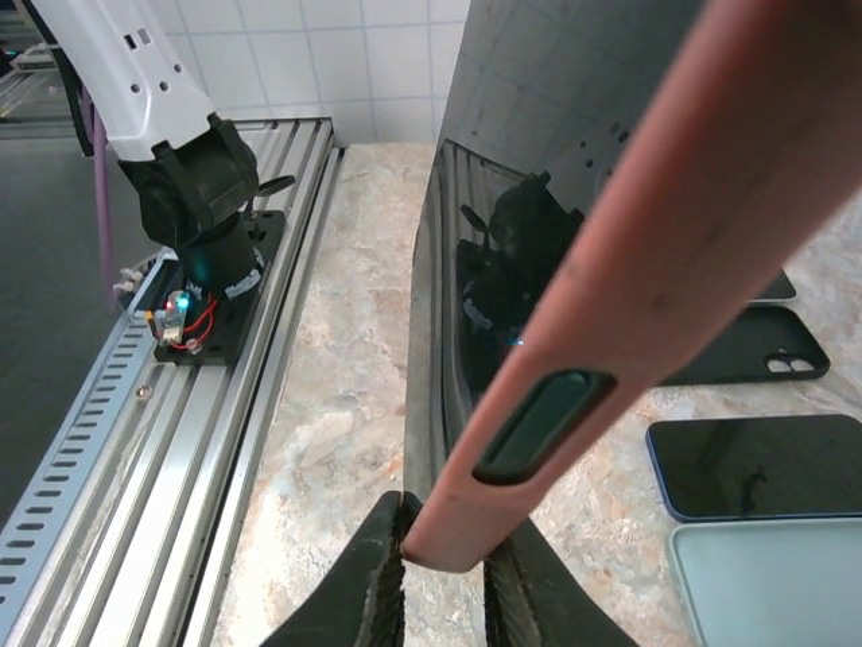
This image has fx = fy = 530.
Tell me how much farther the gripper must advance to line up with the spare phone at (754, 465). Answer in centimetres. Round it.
20
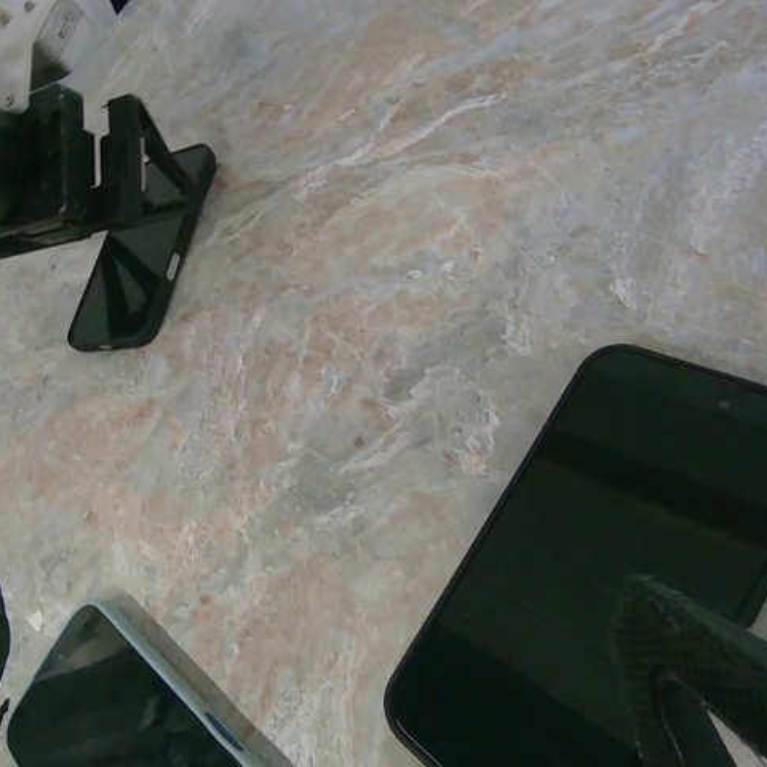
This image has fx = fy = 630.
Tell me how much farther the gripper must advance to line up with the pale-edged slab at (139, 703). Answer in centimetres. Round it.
10
